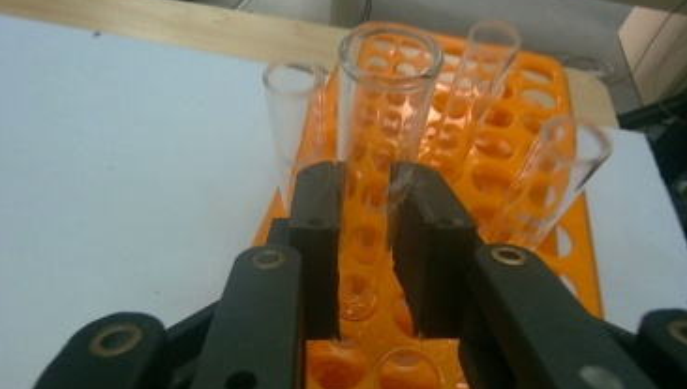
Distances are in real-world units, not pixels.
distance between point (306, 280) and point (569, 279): 11.3 centimeters
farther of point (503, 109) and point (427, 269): point (503, 109)
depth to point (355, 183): 8.1 centimeters
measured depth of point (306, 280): 8.0 centimeters
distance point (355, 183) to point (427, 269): 2.2 centimeters
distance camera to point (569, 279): 14.8 centimeters
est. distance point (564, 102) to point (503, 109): 3.6 centimeters
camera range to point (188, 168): 22.9 centimeters
